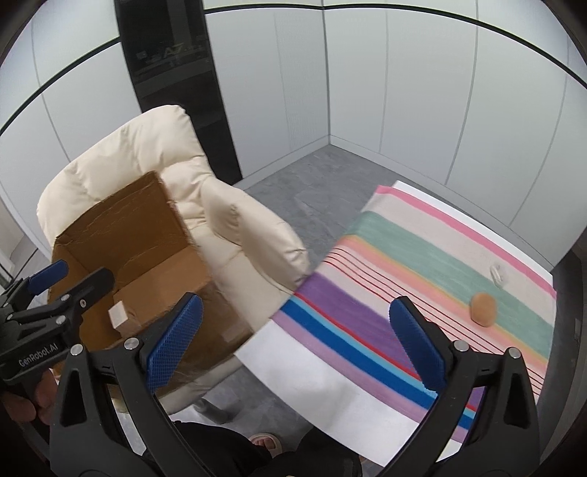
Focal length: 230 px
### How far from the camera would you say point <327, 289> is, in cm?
36.6 centimetres

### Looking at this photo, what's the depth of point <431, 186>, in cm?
116.5 centimetres

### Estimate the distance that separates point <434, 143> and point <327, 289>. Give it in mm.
1106 millimetres

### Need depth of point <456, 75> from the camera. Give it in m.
0.656 metres

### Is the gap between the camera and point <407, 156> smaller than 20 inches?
no

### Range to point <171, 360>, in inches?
2.8 inches

